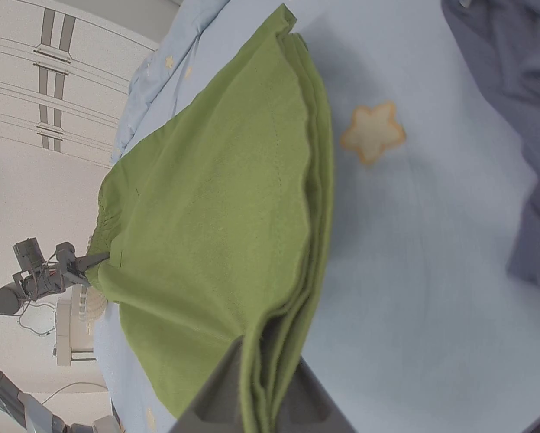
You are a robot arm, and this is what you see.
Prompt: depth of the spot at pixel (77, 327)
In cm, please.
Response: 214.8 cm

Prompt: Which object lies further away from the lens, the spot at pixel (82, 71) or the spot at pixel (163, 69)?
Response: The spot at pixel (82, 71)

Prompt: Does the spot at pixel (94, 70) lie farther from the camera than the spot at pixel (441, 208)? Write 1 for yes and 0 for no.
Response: 1

